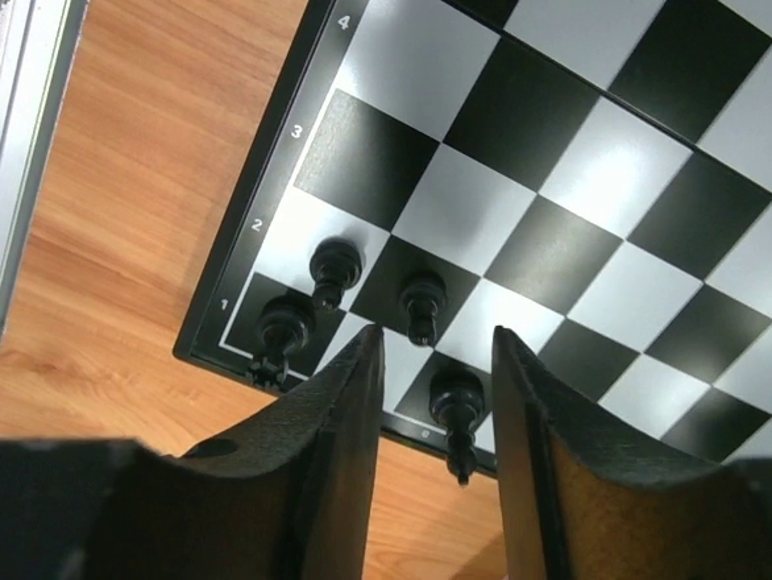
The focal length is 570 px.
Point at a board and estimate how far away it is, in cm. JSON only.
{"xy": [659, 135], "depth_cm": 15.7}
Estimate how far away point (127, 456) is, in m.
0.035
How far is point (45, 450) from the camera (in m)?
0.034
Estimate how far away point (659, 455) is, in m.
0.072
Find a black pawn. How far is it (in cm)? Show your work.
Location: (336, 257)
Opposite edges: (311, 275), (360, 275)
Apparent span = 360 − 311 = 49 px
True span ≈ 1.4 cm
Depth = focal length × true span / apparent span = 570 × 1.4 / 49 = 16.3 cm
